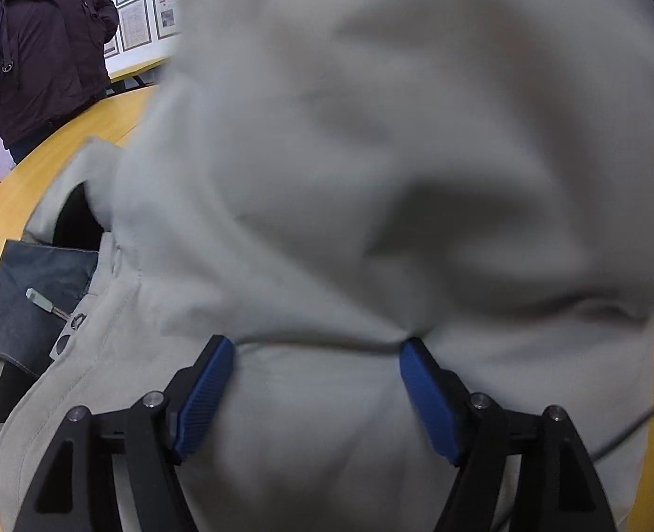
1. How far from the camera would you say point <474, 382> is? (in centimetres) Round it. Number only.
9
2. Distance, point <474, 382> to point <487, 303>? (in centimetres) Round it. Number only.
3
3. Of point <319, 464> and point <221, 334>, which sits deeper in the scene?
point <221, 334>
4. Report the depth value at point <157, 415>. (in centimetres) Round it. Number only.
6
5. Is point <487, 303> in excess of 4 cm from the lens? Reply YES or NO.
YES
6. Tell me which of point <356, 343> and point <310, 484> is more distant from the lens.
point <356, 343>
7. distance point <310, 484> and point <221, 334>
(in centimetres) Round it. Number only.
7
